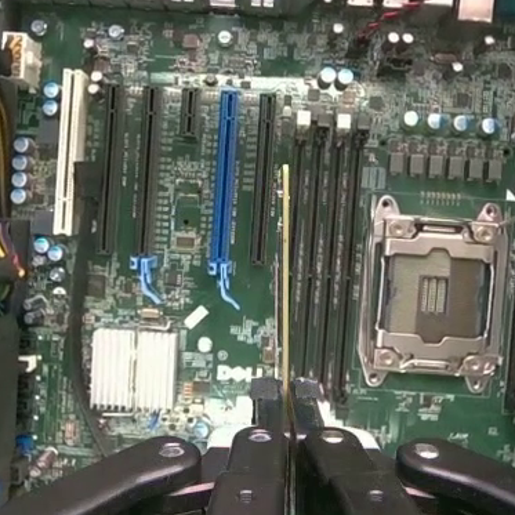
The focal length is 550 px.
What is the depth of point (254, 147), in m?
0.29
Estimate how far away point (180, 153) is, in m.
0.29
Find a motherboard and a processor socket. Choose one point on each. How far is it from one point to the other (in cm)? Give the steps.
Motherboard: at (354, 160), depth ≈ 28.9 cm
Processor socket: at (434, 271), depth ≈ 29.0 cm
Offset in the image plane ≈ 7.3 cm
Depth offset = 29.0 − 28.9 = 0.1 cm
Straight-line distance = √(offset in the image plane² + depth offset²) = √(7.3² + 0.1²) = 7.3 cm
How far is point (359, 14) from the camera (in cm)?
28.6
